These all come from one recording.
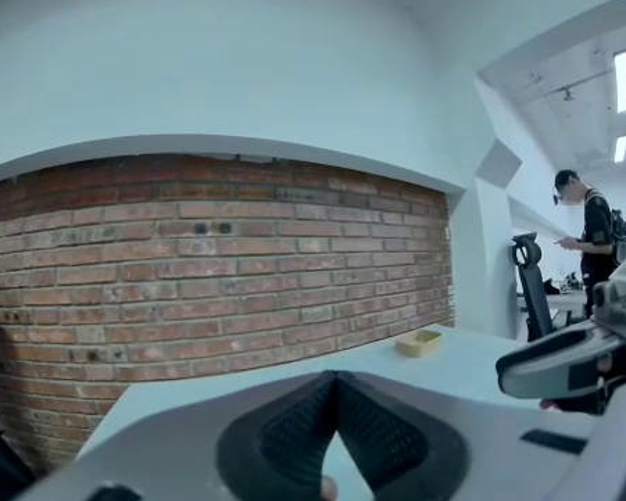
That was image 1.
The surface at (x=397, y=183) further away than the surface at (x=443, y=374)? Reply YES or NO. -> YES
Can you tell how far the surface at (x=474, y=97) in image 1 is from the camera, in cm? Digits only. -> 81.2
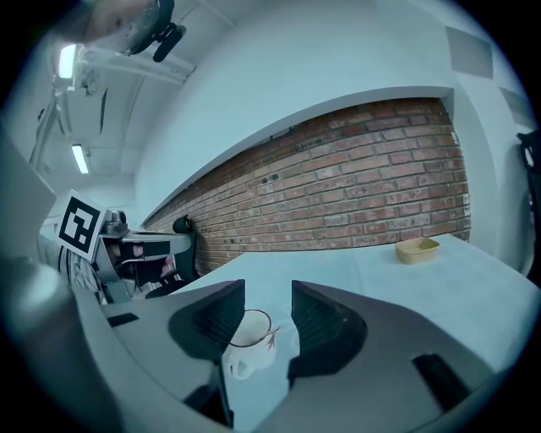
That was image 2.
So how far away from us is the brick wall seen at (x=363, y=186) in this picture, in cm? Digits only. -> 49.4
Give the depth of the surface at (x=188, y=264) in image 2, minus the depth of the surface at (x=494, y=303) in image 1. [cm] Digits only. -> 20.0
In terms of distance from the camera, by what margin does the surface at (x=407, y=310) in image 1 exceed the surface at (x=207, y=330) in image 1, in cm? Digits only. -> 25.9
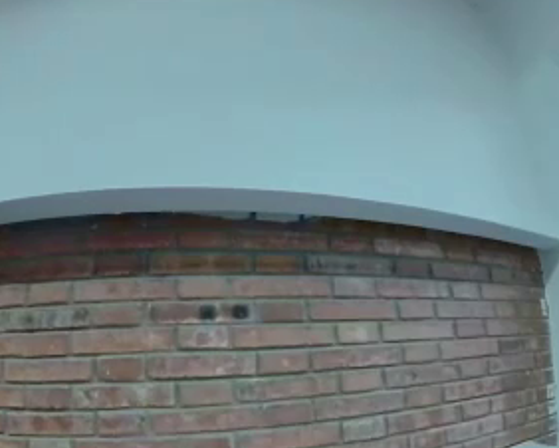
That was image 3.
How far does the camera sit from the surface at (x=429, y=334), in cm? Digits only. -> 68.4
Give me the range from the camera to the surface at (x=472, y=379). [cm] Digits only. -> 64.1
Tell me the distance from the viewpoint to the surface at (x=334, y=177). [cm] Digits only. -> 67.8
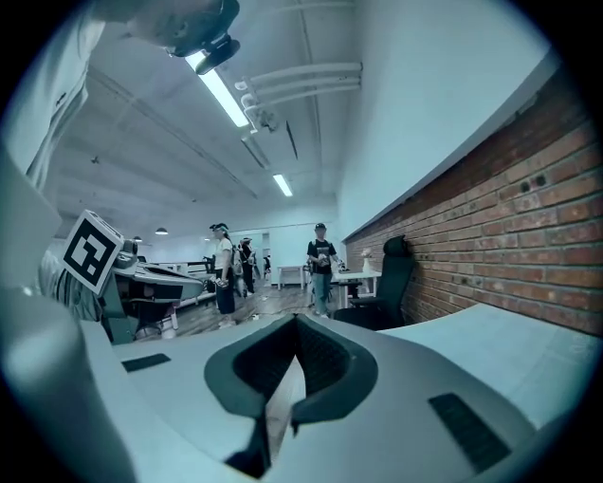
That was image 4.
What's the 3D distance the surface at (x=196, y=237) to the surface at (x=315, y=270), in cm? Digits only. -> 437.1
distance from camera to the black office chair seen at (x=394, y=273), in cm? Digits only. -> 104.4
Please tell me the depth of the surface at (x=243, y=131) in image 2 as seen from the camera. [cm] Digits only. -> 60.9
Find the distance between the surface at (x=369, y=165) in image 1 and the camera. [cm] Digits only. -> 72.4
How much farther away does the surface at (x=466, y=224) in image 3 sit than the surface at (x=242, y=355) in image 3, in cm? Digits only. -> 15.7
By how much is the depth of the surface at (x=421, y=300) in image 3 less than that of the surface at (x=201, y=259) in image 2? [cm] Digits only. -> 52.1
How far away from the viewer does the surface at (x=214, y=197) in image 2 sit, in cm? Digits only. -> 98.8
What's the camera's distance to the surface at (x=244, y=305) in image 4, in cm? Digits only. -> 274.6
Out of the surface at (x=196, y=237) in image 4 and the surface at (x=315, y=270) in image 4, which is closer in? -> surface at (x=315, y=270) in image 4
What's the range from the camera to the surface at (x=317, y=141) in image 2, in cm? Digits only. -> 56.0
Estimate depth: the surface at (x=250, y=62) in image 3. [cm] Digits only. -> 80.6
